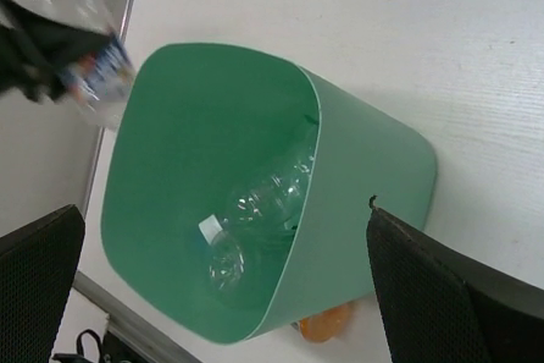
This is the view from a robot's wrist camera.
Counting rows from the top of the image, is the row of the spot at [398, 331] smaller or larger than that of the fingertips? larger
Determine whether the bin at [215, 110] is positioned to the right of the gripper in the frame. no
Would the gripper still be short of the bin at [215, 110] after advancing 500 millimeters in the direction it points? no
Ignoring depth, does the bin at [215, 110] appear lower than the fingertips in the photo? no
